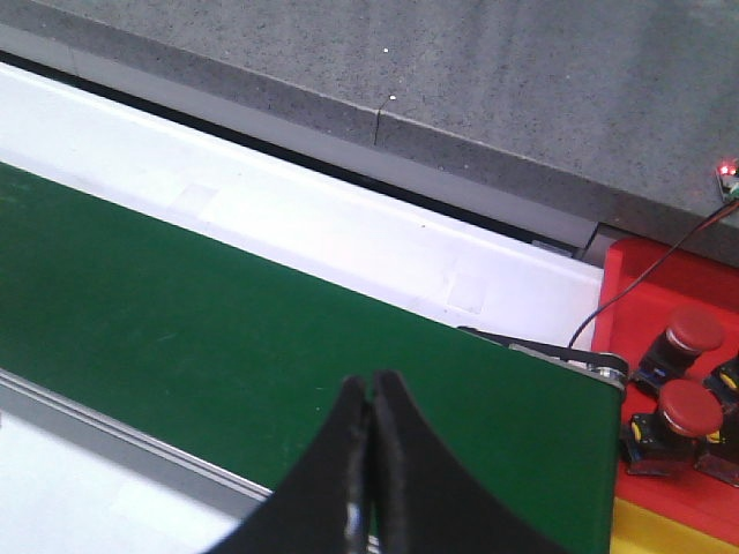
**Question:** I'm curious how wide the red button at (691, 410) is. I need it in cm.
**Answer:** 3.7 centimeters

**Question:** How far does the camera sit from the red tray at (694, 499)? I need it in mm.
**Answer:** 394 millimeters

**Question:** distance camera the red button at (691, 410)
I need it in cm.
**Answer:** 35.4 centimeters

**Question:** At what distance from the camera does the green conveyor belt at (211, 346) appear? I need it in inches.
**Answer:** 14.3 inches

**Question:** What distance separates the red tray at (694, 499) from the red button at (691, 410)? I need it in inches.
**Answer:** 3.4 inches

